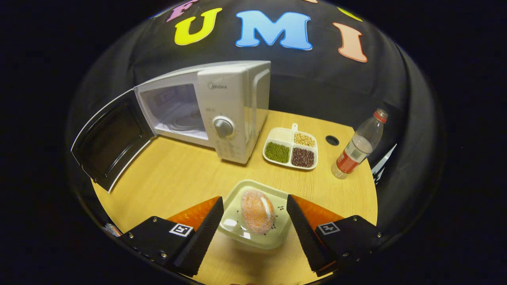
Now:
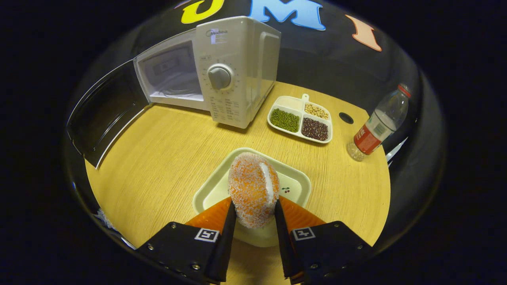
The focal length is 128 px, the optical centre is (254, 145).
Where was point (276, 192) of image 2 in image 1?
[272, 213]
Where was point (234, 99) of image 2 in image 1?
[236, 144]
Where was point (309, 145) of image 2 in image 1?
[298, 172]
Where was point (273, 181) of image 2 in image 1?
[269, 207]
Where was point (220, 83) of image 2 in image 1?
[224, 132]
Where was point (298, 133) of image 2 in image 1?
[289, 163]
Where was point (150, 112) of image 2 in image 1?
[157, 143]
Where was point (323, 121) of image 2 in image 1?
[310, 149]
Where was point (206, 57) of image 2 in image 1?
[211, 109]
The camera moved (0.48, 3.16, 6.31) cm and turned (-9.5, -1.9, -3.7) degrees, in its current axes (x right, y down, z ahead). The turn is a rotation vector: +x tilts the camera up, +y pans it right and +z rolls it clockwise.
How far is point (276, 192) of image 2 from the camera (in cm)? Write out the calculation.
In image 1: (272, 213)
Lens distortion: too large to triangulate
Depth by eye ≈ 12.2 cm
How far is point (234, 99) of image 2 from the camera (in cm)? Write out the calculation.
In image 1: (236, 144)
Lens distortion: too large to triangulate
Depth by eye ≈ 18.3 cm
